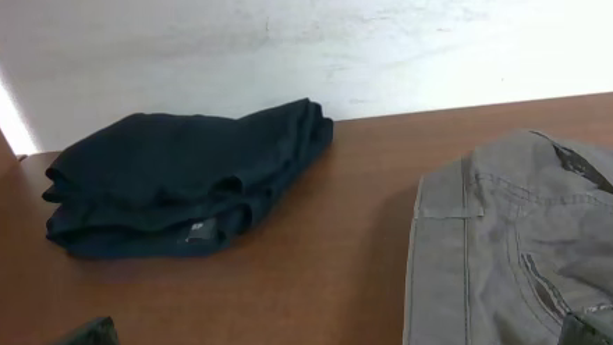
What distance is the surface at (49, 117) from the camera at?
[a] 70 cm [b] 38 cm
a
How far would I have to move to get from the surface at (273, 11) to the surface at (91, 155) in a straight line?
[a] 4 cm [b] 8 cm [c] 15 cm [d] 27 cm
d
Need depth of the small label located at (190, 237) from the camera.
[a] 20 cm [b] 42 cm [c] 29 cm
b
Which is more close to camera, the surface at (369, 337) or the surface at (91, 155)?
[a] the surface at (91, 155) [b] the surface at (369, 337)
b
What's the straight distance from the small label located at (190, 237) over to the surface at (369, 337)?
[a] 20 cm [b] 7 cm [c] 4 cm [d] 12 cm
a
How far off is the surface at (323, 320) from whoever took this picture?
[a] 102 cm [b] 18 cm [c] 57 cm [d] 32 cm
d
